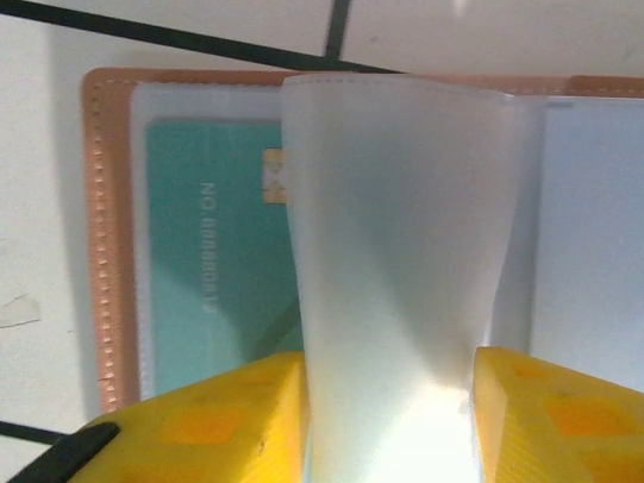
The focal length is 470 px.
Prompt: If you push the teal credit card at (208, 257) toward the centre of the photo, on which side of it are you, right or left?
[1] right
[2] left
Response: [2] left

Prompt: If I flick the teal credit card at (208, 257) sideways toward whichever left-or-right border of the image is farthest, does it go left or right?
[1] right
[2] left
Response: [1] right

